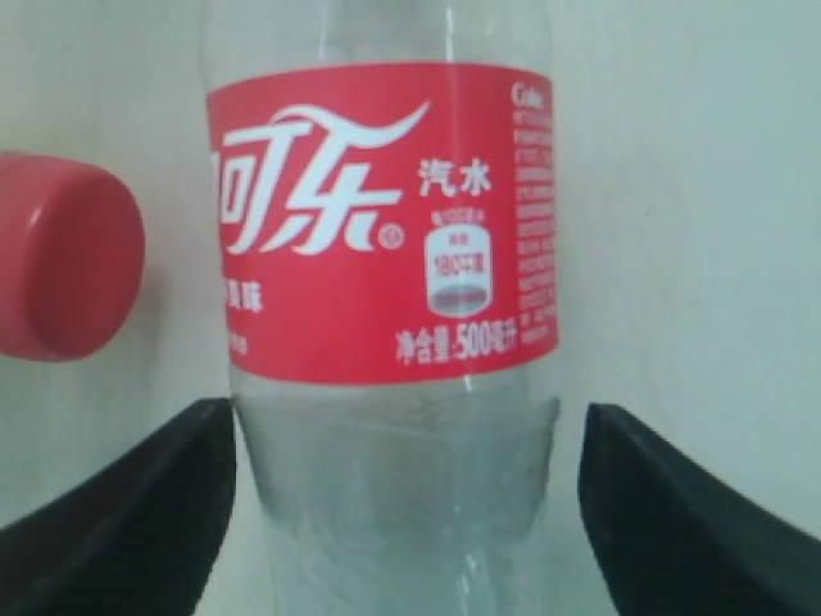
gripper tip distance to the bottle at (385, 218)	0.052 meters
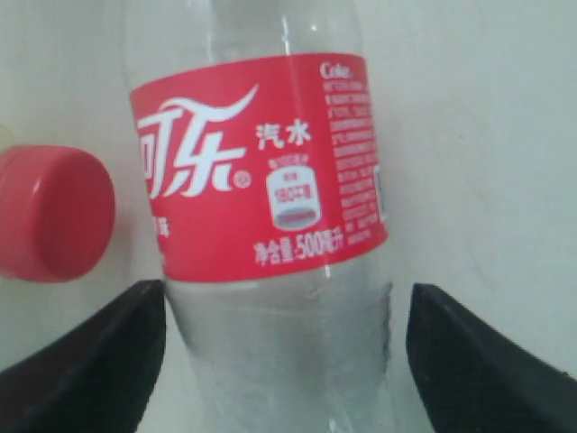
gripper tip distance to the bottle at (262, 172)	0.050 meters
